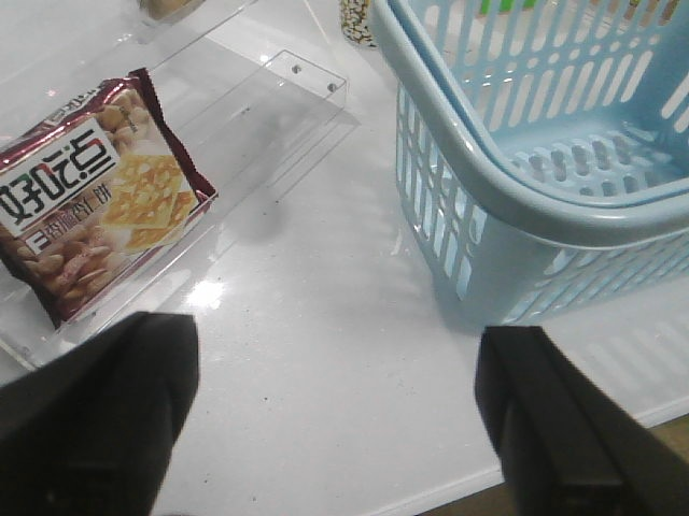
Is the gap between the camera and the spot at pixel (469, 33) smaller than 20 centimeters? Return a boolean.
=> false
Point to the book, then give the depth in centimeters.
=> no book in view
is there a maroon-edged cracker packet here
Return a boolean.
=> true
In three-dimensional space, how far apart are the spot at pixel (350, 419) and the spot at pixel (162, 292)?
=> 16.8 centimeters
